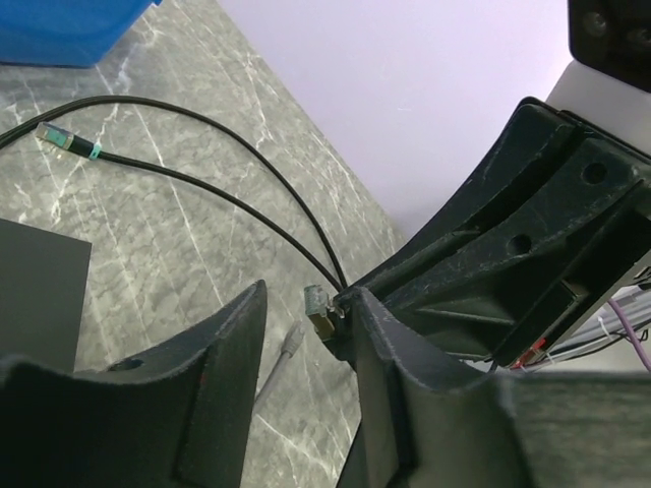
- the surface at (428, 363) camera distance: 0.078 m
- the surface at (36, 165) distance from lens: 0.294 m
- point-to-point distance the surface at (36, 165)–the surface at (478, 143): 0.624 m
